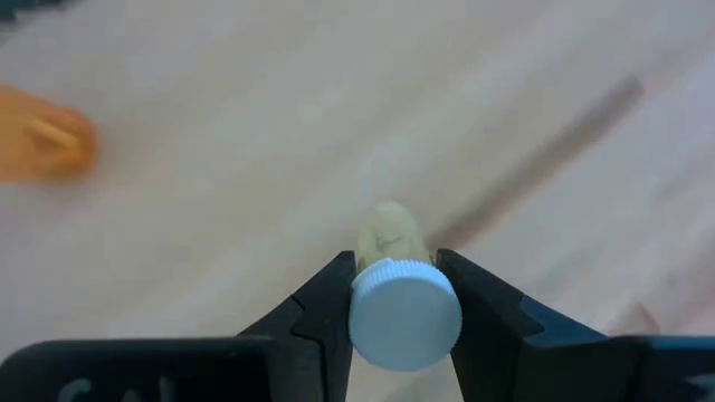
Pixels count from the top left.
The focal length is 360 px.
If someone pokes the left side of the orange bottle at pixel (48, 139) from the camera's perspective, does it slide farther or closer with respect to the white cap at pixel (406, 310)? closer
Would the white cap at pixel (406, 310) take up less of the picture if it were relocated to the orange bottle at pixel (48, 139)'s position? yes
